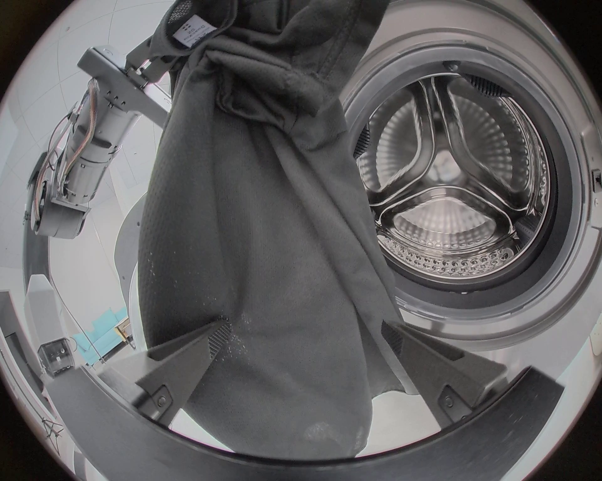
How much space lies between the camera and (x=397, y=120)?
12.51 inches

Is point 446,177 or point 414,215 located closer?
point 446,177

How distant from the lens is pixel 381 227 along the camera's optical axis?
49.5 centimetres

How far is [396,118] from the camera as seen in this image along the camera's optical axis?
0.318m

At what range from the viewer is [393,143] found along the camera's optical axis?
35.7 centimetres

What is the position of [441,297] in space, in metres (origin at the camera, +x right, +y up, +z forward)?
(0.220, -0.090, 0.198)

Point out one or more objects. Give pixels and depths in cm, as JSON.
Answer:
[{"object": "steel drum", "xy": [449, 207], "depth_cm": 33.0}]

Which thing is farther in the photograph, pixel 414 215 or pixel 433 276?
pixel 414 215

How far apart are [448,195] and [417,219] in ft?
0.371

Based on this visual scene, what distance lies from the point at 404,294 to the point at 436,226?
0.949 ft

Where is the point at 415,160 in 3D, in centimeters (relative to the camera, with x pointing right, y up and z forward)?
(28.1, 19.4, 32.3)

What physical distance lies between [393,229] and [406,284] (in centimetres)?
28.8

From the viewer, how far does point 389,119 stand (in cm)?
33.0

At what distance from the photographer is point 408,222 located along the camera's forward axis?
43.5 centimetres

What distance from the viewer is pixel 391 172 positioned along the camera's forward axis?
399mm

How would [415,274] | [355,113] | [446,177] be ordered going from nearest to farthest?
[355,113] < [415,274] < [446,177]

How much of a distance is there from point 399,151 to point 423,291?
34.6cm

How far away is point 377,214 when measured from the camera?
1.608ft
